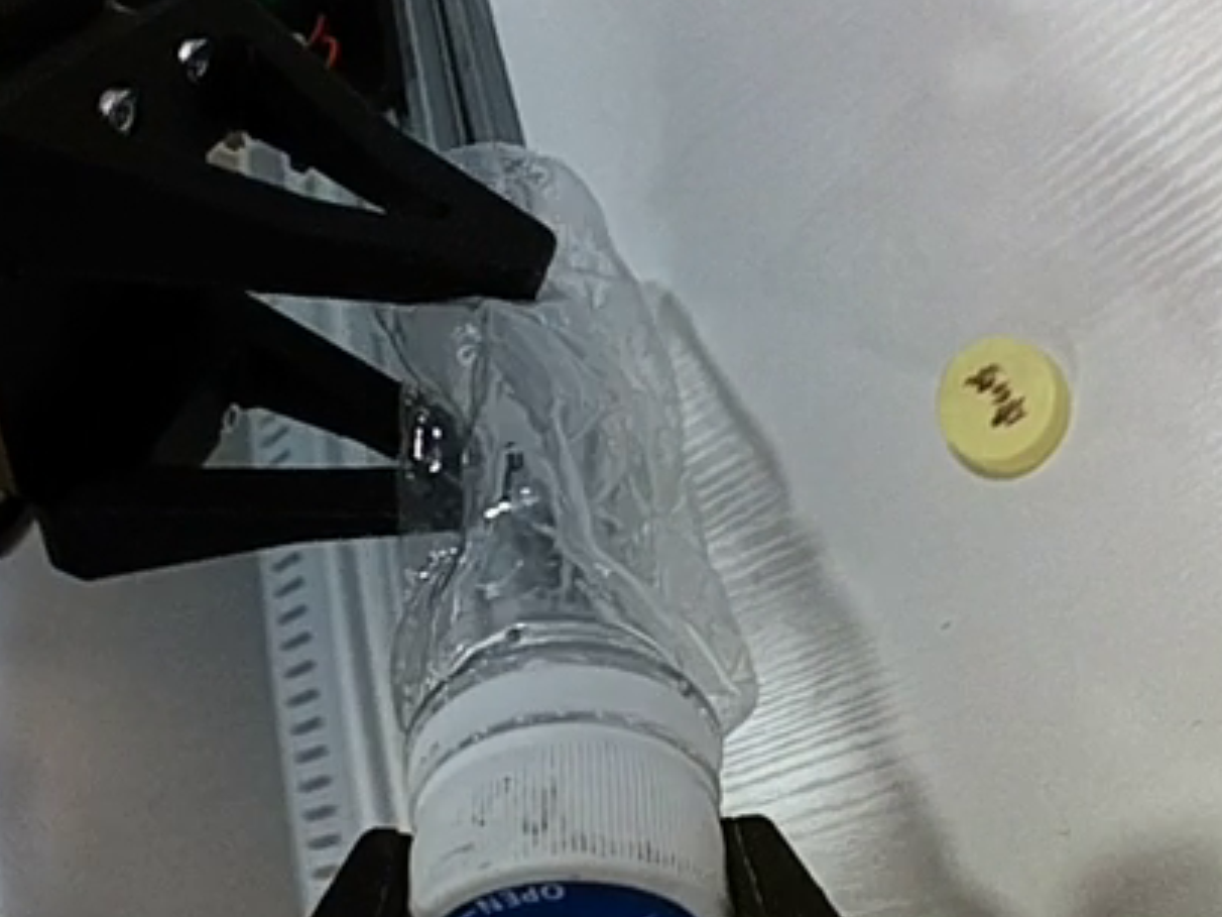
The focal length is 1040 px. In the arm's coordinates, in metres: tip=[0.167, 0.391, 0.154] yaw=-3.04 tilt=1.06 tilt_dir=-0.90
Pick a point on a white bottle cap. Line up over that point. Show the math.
White bottle cap: pixel (573, 885)
Where the gripper would land: (1021, 744)
Gap right in the picture ≈ 0.016 m (measured parallel to the ground, though from here the point appears left of the landing spot)
Gap up in the picture ≈ -0.001 m
Picture right, in the arm's axes = (cos(yaw), sin(yaw)) = (cos(-3.04), sin(-3.04)) = (-0.995, -0.101)
Picture up, in the arm's axes = (-sin(yaw), cos(yaw)) = (0.101, -0.995)
Move = gap right * picture right + gap up * picture up = 0.016 * (-0.995, -0.101) + (-0.001) * (0.101, -0.995) = (-0.016, -0.001) m
Goal = tip + move = (0.167, 0.391) + (-0.016, -0.001) = (0.151, 0.390) m
Distance to move = sqrt((-0.016)^2 + (-0.001)^2) = 0.016 m
Lined up already (within 0.02 m)? 0.016 < 0.02, so yes
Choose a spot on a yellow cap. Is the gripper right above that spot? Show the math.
Yellow cap: pixel (1002, 394)
Where the gripper would land: (1021, 744)
Gap right in the picture ≈ 0.005 m
Gap up in the picture ≈ 0.079 m
Picture right, in the arm's axes = (cos(yaw), sin(yaw)) = (cos(-3.04), sin(-3.04)) = (-0.995, -0.101)
Picture up, in the arm's axes = (-sin(yaw), cos(yaw)) = (0.101, -0.995)
Move = gap right * picture right + gap up * picture up = 0.005 * (-0.995, -0.101) + 0.079 * (0.101, -0.995) = (0.003, -0.079) m
Goal = tip + move = (0.167, 0.391) + (0.003, -0.079) = (0.170, 0.312) m
Distance to move = sqrt(0.003^2 + (-0.079)^2) = 0.079 m
Lined up (within 0.02 m)? 0.079 >= 0.02, so no
